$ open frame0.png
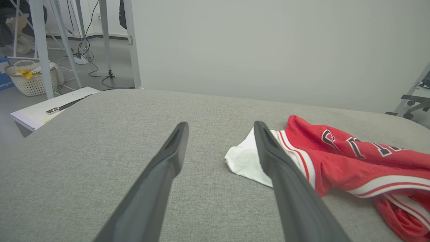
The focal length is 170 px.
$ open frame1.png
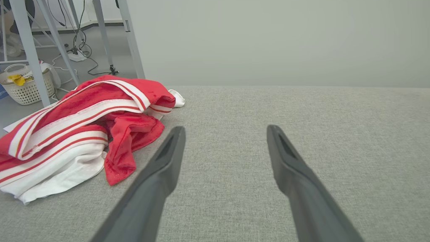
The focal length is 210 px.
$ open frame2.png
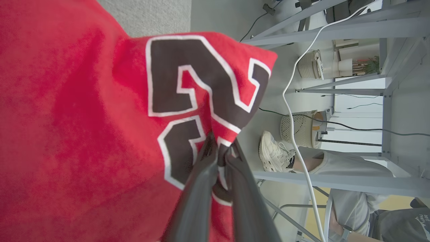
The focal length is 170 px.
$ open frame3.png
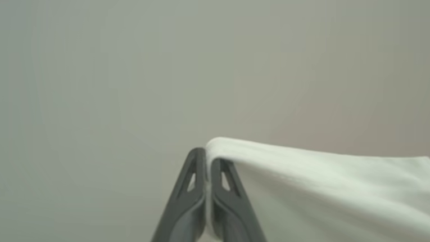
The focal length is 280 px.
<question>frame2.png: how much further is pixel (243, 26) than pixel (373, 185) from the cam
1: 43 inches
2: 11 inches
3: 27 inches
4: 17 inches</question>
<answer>4</answer>
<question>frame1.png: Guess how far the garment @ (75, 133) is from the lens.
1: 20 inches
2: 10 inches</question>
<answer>2</answer>
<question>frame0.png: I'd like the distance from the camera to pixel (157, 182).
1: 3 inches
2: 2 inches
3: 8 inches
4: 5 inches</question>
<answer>1</answer>
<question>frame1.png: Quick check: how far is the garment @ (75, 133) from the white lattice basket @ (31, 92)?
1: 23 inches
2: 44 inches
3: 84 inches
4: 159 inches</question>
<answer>2</answer>
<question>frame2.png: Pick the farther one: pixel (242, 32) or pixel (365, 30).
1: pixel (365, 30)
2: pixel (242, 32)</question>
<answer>2</answer>
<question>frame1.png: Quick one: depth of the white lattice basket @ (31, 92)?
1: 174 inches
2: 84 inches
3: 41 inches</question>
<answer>3</answer>
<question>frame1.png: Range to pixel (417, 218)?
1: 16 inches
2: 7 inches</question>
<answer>2</answer>
